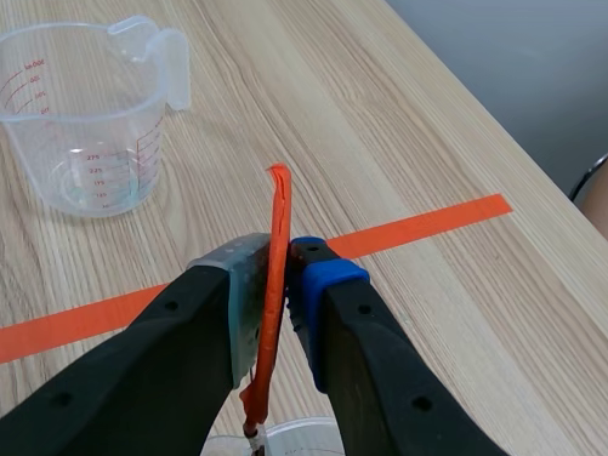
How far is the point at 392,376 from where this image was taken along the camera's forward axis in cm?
6.9

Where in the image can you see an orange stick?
(278, 210)

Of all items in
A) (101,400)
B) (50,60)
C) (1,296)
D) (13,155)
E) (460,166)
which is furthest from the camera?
(460,166)

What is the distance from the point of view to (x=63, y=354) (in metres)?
0.25

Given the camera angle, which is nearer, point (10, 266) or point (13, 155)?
point (10, 266)

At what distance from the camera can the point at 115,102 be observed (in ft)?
1.04

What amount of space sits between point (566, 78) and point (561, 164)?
18.1 centimetres

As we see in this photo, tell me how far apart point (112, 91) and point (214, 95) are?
0.11m

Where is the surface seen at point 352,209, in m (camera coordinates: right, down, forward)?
(0.036, -0.014, 0.351)

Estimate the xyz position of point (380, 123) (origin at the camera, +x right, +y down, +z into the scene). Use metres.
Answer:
(0.067, -0.092, 0.418)

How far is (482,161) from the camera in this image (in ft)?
1.34

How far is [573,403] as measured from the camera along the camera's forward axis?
0.28 meters

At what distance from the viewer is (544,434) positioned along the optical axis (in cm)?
26.7

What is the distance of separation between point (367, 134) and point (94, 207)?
22.5 cm

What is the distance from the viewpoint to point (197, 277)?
0.10 m

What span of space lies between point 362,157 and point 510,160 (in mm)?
140

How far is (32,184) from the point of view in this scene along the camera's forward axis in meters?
0.29

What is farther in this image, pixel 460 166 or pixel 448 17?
pixel 448 17
